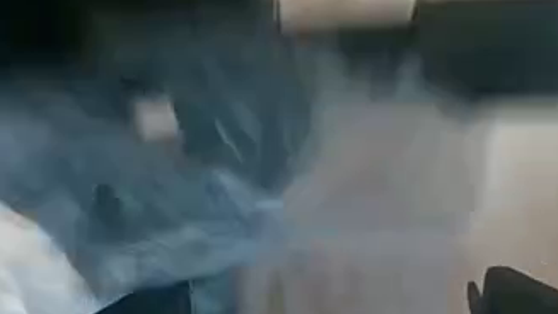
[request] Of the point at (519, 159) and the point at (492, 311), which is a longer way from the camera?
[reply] The farther one is the point at (519, 159).
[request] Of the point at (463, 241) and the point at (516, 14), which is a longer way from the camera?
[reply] The farther one is the point at (463, 241).
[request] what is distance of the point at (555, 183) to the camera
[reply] 23.1 cm.
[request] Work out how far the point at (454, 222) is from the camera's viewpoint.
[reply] Looks like 23.1 cm.
